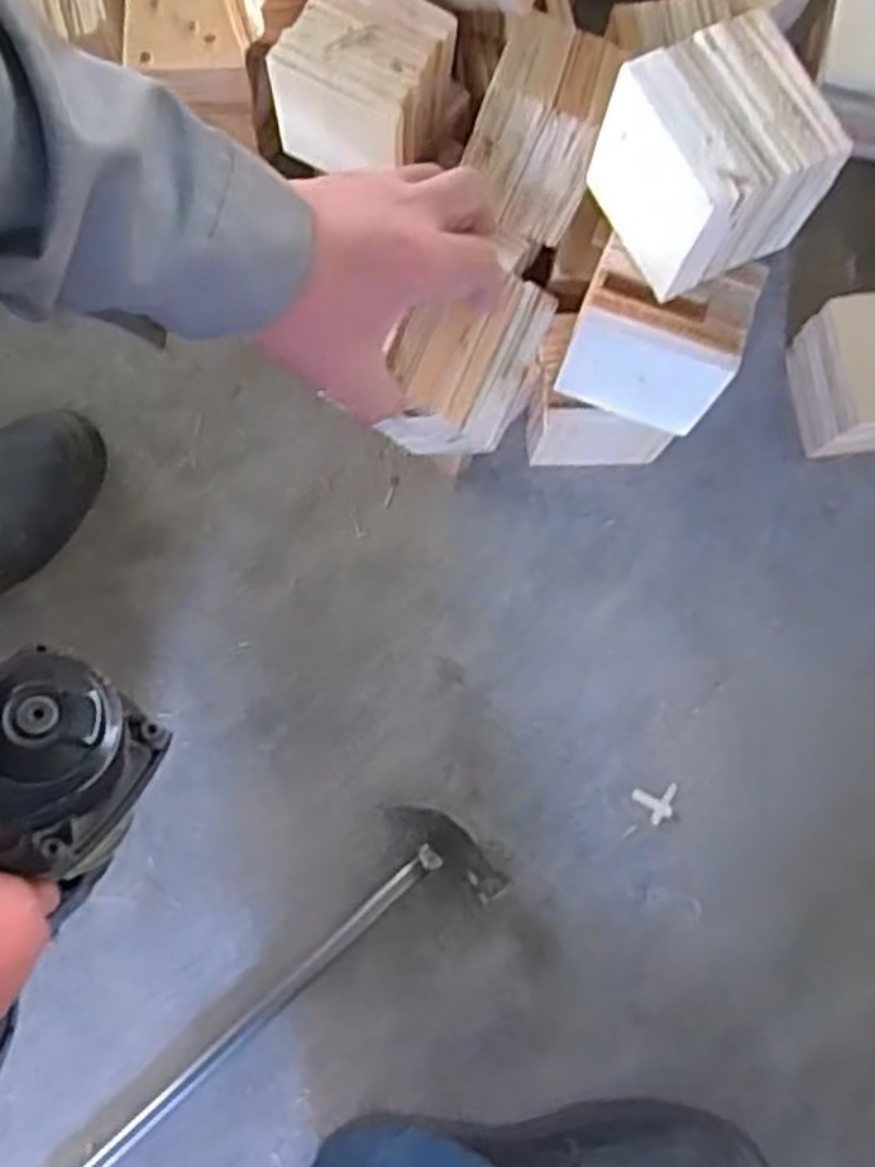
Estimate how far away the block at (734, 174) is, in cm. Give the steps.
Edges: (603, 213), (817, 87)
Actual size ≈ 13.5 cm
Size in pixels = √((817 - 603)² + (213 - 87)²) = 248 px
Focal length ≈ 910 px
Distance = focal length × actual size / size in pixels = 910 × 13.5 / 248 = 49.5 cm
